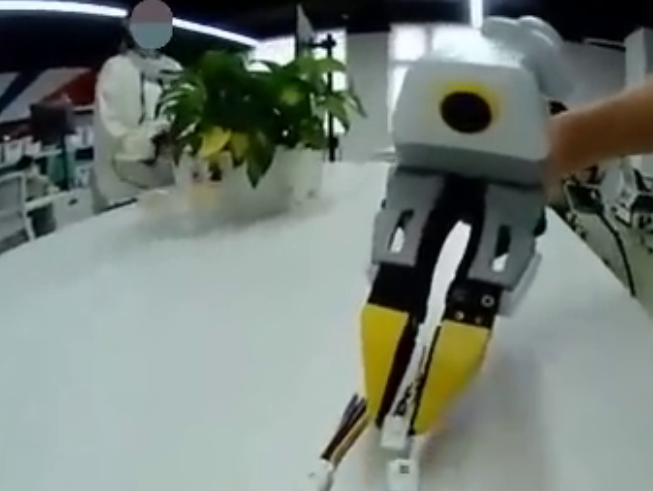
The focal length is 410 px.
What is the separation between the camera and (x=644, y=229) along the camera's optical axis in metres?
3.353

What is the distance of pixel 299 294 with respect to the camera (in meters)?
0.390

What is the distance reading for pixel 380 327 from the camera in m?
0.171

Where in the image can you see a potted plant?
[254,111]

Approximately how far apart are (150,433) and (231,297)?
196 mm

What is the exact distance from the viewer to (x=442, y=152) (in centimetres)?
19.4

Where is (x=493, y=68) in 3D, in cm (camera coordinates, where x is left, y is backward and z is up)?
(-6.9, -15.9, 8.1)

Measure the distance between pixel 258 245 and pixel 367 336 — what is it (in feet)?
1.384

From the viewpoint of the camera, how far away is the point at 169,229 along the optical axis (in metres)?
0.747

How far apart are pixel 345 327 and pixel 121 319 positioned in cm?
22.4

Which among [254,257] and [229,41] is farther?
[229,41]

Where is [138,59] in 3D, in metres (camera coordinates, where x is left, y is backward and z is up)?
(0.804, -1.445, 0.785)

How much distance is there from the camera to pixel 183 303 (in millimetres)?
388

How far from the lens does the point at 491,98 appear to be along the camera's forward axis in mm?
163

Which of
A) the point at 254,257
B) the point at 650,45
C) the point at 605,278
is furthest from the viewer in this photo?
the point at 650,45

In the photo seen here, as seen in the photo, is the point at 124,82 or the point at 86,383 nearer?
the point at 86,383

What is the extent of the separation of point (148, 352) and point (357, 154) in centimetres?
588.7

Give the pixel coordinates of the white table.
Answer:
[61, 412]

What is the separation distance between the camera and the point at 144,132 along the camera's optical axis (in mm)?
1311
